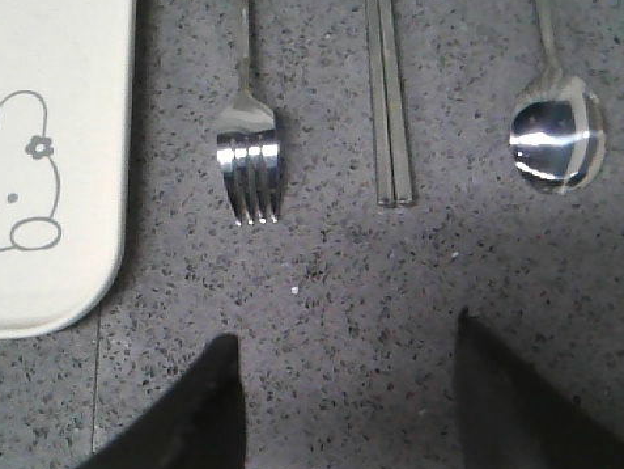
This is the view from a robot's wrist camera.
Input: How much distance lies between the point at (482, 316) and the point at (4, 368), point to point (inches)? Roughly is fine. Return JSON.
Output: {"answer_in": 7}
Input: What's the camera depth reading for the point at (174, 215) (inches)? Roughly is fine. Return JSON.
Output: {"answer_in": 10}
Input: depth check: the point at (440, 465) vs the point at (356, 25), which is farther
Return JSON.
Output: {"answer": "point at (356, 25)"}
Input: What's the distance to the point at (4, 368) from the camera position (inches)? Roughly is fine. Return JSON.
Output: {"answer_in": 10}
